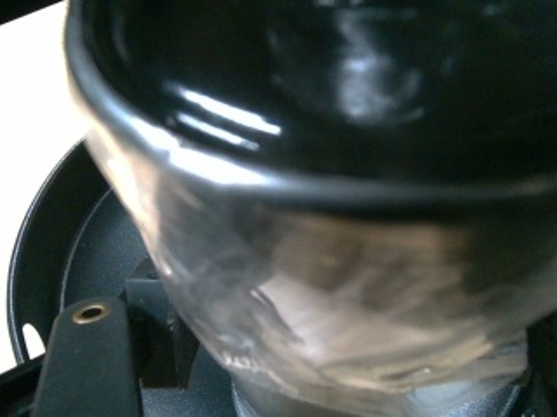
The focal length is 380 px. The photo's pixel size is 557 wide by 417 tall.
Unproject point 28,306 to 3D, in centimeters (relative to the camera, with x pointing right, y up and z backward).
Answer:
(-11.8, -4.6, -17.9)

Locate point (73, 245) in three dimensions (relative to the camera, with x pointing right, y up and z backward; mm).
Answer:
(-111, -20, -207)

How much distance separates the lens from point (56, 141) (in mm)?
273

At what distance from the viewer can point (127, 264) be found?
200 millimetres

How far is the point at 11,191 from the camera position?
24.2cm

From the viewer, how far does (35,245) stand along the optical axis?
0.190 m

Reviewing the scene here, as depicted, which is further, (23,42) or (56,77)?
(23,42)

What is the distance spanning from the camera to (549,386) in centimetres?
6.3

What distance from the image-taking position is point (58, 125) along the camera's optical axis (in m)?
0.285

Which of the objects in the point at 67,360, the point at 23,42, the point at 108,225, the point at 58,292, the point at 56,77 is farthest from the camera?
the point at 23,42

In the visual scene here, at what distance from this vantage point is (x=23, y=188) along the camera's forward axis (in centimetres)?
24.4

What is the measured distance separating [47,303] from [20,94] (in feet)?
0.701

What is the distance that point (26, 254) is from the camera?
0.186 meters

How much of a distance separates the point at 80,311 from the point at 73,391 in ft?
0.060

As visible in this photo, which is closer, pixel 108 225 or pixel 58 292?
pixel 58 292

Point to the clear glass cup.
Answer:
[369,287]

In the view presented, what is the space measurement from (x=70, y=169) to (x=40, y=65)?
197mm

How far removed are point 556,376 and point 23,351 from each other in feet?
0.633
